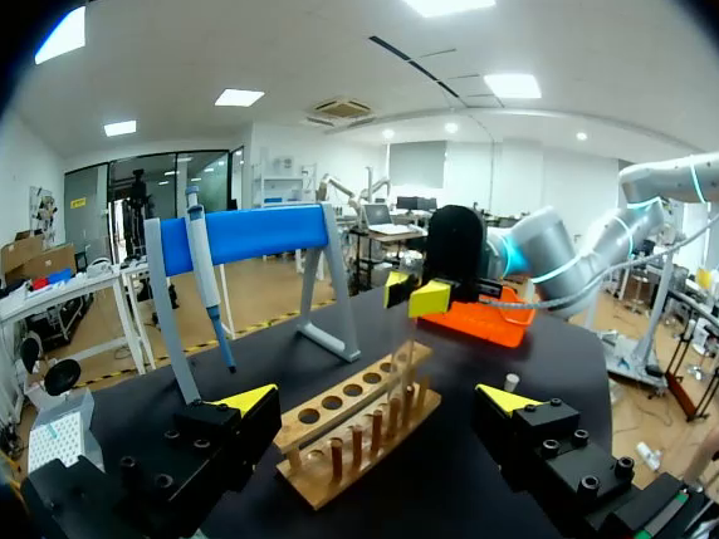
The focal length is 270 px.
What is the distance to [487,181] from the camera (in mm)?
4812

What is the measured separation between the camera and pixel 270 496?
0.636ft

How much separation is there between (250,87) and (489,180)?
4.58 metres

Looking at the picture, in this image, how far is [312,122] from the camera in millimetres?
4467

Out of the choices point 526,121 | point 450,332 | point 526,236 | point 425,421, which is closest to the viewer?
point 425,421

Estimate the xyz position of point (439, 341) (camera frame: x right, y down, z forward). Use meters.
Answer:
(0.168, 0.150, 0.532)

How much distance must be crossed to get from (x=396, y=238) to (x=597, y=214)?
4.13m

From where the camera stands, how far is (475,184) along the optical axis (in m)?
4.98

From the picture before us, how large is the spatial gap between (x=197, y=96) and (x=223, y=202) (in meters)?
3.00

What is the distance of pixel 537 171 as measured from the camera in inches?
153.52

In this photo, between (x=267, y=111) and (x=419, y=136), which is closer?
(x=267, y=111)

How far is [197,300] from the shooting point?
266.7 cm

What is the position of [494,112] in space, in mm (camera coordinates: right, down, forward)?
(1872, -2313, 2991)

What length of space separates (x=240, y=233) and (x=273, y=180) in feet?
15.58

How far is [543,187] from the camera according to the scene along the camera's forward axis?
12.848ft

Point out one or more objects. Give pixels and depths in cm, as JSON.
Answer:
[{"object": "rack", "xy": [338, 449], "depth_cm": 20.5}]

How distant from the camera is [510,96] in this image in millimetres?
2404

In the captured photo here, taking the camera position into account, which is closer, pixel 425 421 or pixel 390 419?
pixel 390 419
